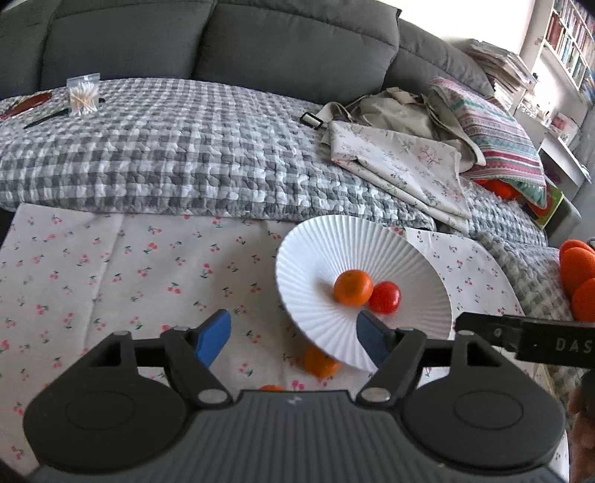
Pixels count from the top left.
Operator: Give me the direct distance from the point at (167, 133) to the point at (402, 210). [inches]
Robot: ~15.2 inches
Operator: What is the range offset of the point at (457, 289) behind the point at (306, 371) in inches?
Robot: ~5.0 inches
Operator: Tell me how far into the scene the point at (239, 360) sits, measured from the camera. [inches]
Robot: ~9.1 inches
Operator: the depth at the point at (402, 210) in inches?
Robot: ~16.9 inches
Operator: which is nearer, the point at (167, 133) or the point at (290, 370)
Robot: The point at (290, 370)
